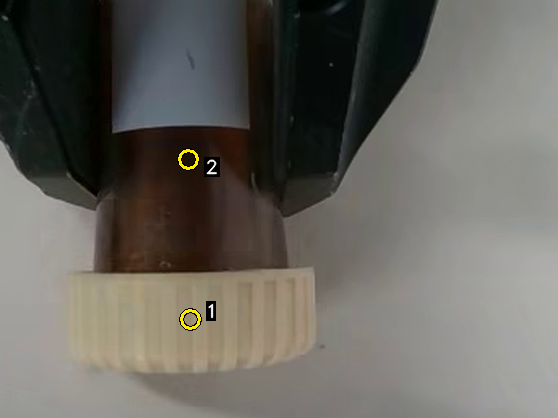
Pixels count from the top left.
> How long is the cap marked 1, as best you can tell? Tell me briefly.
Tip to tip, the cap marked 1 measures about 3.2 cm.
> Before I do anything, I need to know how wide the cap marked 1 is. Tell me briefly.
The breadth of the cap marked 1 is about 1.2 cm.
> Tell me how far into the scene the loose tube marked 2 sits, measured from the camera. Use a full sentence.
The loose tube marked 2 has a depth from the camera of 7.8 cm.
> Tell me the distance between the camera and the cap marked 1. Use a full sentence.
The image puts the cap marked 1 at a depth of 7.4 cm.
